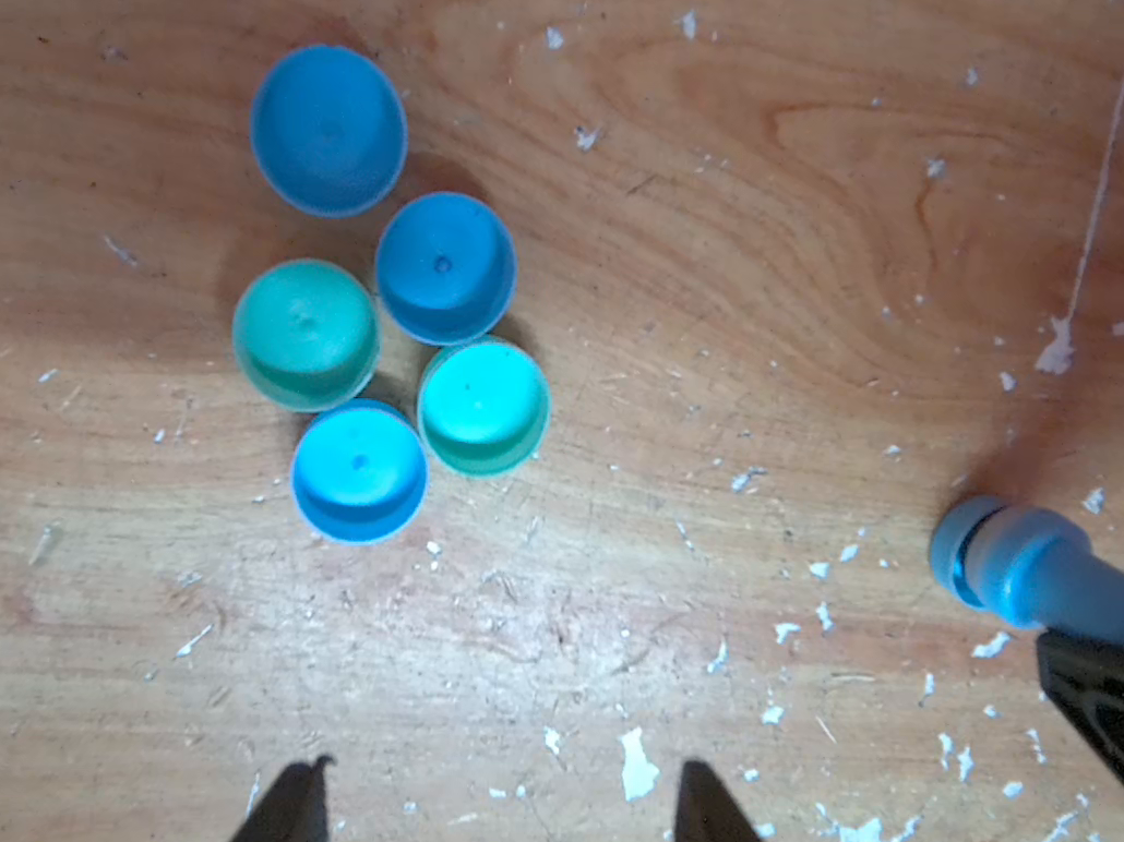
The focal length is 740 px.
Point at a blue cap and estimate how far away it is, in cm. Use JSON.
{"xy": [447, 252], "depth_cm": 14.0}
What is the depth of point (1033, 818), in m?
0.219
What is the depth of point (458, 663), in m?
0.167
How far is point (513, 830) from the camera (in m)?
0.181
